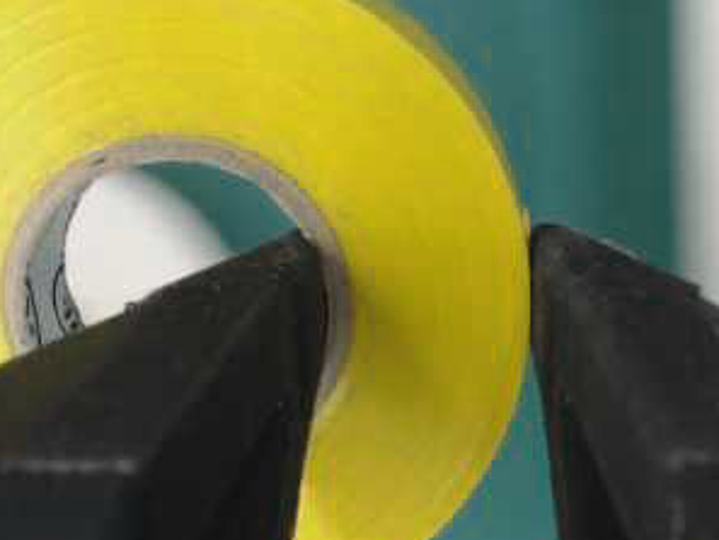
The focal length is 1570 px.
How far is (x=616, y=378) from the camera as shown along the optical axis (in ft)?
0.337

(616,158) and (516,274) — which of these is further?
(616,158)

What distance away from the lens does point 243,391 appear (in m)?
0.110

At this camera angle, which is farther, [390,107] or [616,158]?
[616,158]

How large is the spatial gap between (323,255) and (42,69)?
3.0 cm

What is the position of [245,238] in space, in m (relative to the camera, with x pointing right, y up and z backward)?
(-0.018, 0.005, -0.249)

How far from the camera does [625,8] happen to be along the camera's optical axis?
25.2 cm

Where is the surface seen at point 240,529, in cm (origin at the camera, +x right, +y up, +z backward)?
(-0.9, -2.1, -12.7)

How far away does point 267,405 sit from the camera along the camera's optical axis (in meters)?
0.120

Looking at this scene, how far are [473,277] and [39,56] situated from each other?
0.044m

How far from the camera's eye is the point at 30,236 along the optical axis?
14.7 cm

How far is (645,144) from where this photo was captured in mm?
251

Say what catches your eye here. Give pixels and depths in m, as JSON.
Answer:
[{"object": "yellow tape roll", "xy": [282, 129], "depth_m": 0.142}]

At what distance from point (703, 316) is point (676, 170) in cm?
13.8

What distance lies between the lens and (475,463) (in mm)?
150

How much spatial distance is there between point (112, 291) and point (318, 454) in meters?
0.089

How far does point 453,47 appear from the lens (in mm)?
252

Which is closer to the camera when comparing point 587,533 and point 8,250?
point 587,533
